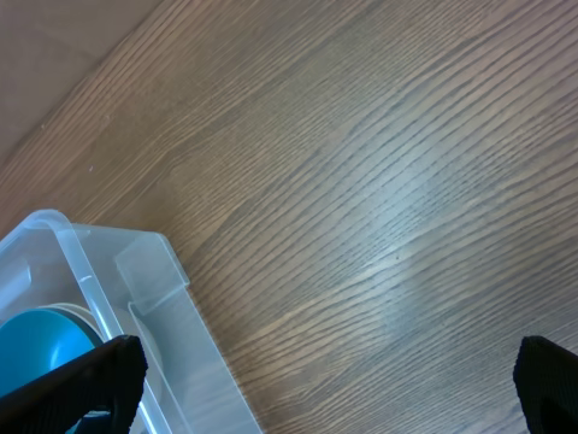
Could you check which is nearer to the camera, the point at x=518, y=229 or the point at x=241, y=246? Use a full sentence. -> Of the point at x=518, y=229 and the point at x=241, y=246, the lower depth value goes to the point at x=518, y=229.
